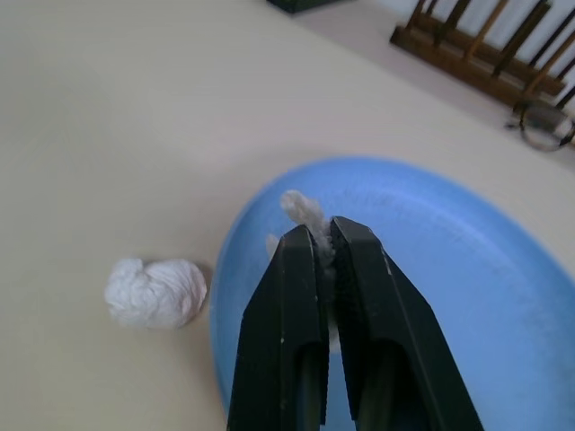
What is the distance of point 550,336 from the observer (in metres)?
0.184

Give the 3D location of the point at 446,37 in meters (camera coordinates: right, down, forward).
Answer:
(0.209, -0.229, 0.455)

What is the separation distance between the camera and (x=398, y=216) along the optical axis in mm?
218

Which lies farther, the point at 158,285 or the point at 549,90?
the point at 549,90

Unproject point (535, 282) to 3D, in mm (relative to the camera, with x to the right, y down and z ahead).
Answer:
(143, 39, 201)

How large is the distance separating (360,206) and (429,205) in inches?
1.91

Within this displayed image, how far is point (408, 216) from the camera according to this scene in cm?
22.0

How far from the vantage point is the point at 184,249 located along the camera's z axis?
173 millimetres

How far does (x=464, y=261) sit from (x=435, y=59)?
0.994 ft

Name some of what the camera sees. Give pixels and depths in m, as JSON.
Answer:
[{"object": "small white scrap", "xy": [304, 207], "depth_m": 0.100}]

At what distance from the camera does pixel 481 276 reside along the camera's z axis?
0.673 ft

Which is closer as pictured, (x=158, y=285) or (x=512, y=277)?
(x=158, y=285)

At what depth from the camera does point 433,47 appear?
1.349ft

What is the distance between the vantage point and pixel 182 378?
138 mm

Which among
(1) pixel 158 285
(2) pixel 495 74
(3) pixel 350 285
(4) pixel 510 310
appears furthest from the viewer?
(2) pixel 495 74

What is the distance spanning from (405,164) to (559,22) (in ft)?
1.240

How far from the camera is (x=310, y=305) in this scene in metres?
0.064
